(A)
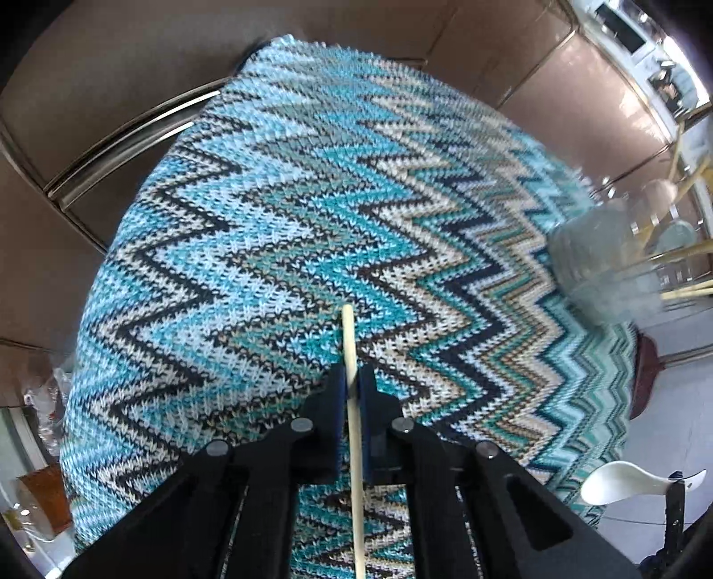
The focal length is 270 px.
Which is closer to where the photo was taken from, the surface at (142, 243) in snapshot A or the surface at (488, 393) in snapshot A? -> The surface at (142, 243) in snapshot A.
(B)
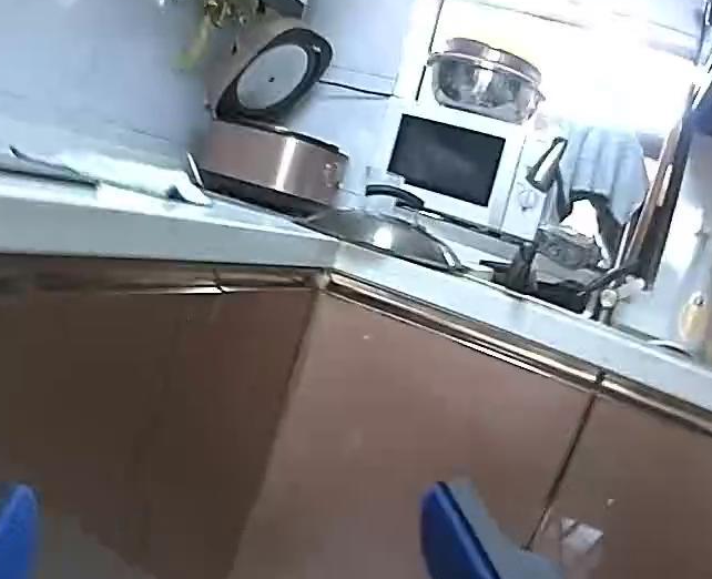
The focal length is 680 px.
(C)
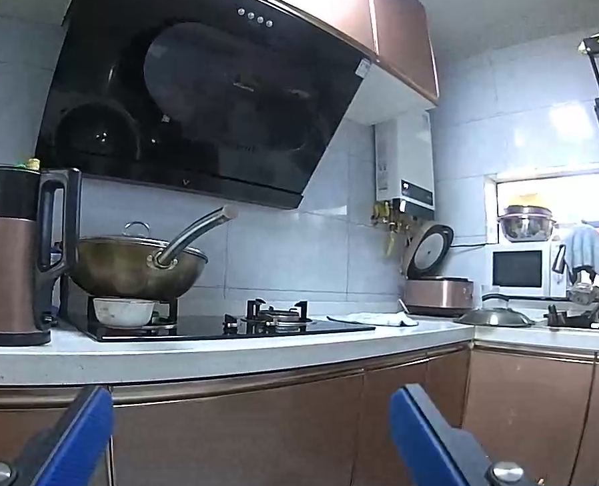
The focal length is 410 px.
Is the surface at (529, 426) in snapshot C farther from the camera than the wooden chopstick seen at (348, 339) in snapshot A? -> Yes.
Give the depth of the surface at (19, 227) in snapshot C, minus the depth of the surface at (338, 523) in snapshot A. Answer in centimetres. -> 37.2 cm.
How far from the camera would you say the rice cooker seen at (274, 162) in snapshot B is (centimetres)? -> Roughly 140.1 cm.
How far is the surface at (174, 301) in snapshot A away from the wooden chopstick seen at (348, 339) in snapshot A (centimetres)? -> Roughly 8.8 cm.
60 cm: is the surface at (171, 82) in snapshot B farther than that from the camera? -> Yes.
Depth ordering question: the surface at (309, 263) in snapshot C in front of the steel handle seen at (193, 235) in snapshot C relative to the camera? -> No.
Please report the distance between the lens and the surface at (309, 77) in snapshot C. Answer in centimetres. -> Roughly 113.9 cm.
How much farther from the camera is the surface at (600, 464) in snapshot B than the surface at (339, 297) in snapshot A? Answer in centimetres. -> 78.8 cm.
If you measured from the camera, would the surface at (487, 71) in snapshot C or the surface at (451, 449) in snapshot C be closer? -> The surface at (451, 449) in snapshot C.
